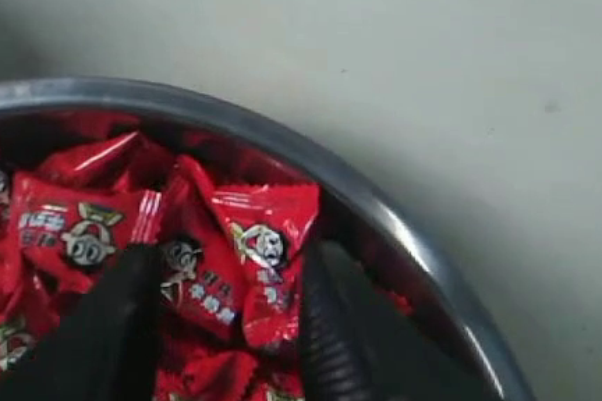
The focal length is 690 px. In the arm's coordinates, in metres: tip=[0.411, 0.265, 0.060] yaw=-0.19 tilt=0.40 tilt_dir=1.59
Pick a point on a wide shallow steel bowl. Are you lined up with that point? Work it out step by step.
Wide shallow steel bowl: pixel (225, 134)
Going straight down, the gripper lands at: (246, 242)
Offset right in the image ≈ -0.006 m
Offset up in the image ≈ 0.027 m
Image right, in the arm's axes = (cos(yaw), sin(yaw)) = (cos(-0.19), sin(-0.19)) = (0.982, -0.189)
Image up, in the arm's axes = (-sin(yaw), cos(yaw)) = (0.189, 0.982)
Move = offset right × image right + offset up × image up = -0.006 × (0.982, -0.189) + 0.027 × (0.189, 0.982) = (-0.001, 0.028) m
New position = tip + move = (0.411, 0.265) + (-0.001, 0.028) = (0.410, 0.293) m
Length of the move = √((-0.001)² + 0.028²) = 0.028 m
Lined up (within 0.02 m)? 0.028 ≥ 0.02, so no
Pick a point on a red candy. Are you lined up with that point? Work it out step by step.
Red candy: pixel (68, 231)
Going straight down, the gripper lands at: (246, 242)
Offset right in the image ≈ -0.043 m
Offset up in the image ≈ 0.003 m
Image right, in the arm's axes = (cos(yaw), sin(yaw)) = (cos(-0.19), sin(-0.19)) = (0.982, -0.189)
Image up, in the arm's axes = (-sin(yaw), cos(yaw)) = (0.189, 0.982)
Move = offset right × image right + offset up × image up = -0.043 × (0.982, -0.189) + 0.003 × (0.189, 0.982) = (-0.042, 0.011) m
New position = tip + move = (0.411, 0.265) + (-0.042, 0.011) = (0.369, 0.276) m
Length of the move = √((-0.042)² + 0.011²) = 0.043 m
Lined up (within 0.02 m)? 0.043 ≥ 0.02, so no
